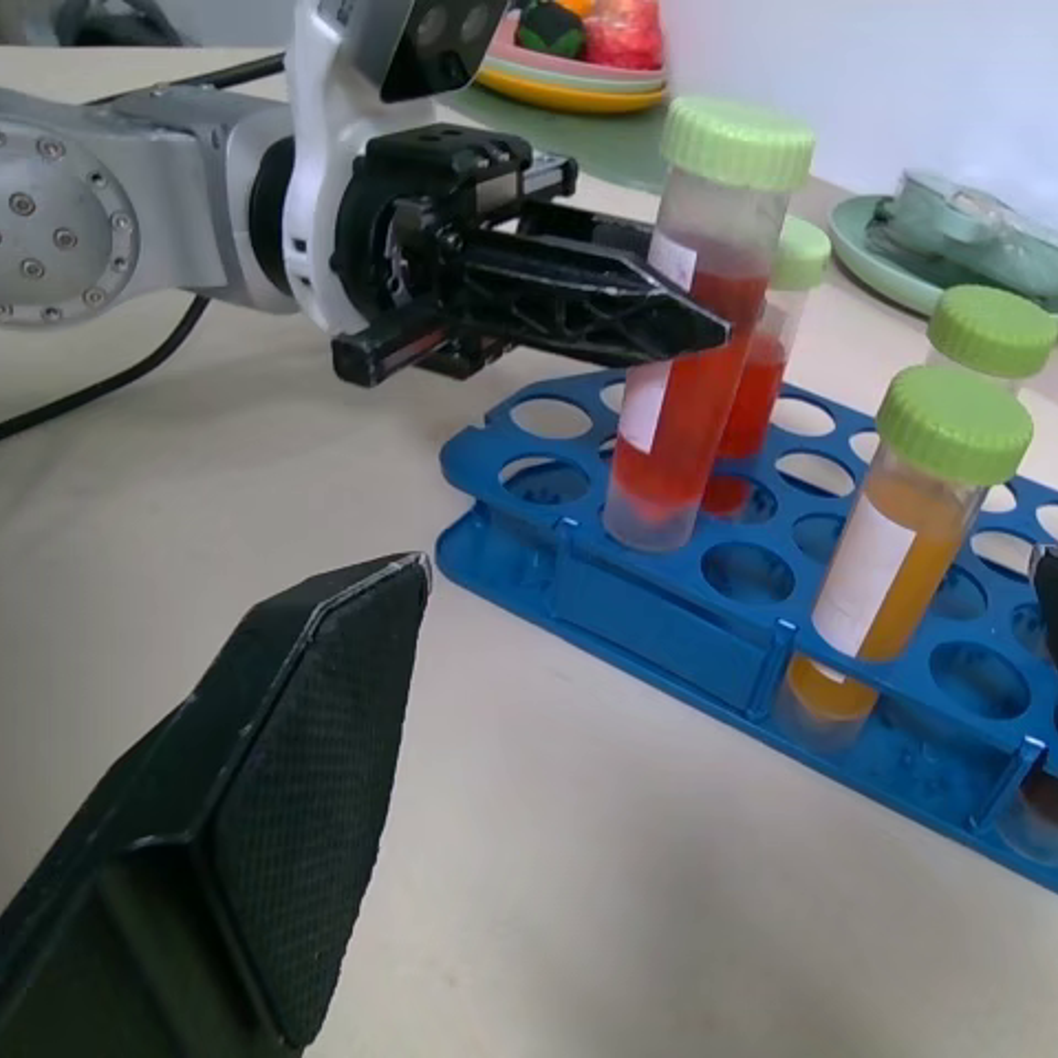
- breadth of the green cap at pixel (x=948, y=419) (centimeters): 3.3
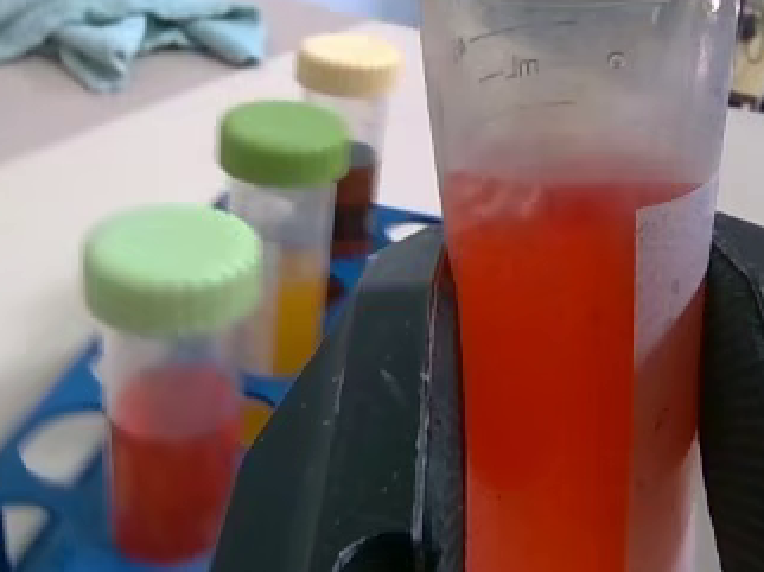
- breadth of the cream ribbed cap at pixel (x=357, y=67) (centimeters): 3.3
